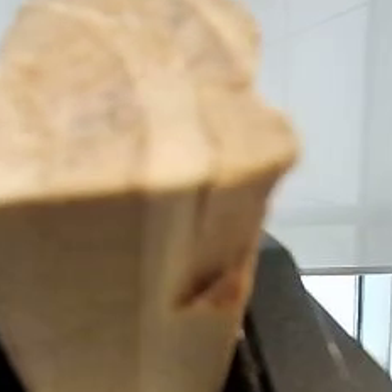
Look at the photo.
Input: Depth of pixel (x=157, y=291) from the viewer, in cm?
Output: Its depth is about 5.9 cm.
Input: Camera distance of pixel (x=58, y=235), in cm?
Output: That's 5.4 cm.
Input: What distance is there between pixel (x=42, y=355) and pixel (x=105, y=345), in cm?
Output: That's roughly 0.8 cm.
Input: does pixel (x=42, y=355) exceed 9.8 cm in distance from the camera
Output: nope
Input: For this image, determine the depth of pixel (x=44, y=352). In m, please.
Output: 0.059 m or so.
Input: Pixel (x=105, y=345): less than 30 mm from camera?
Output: nope
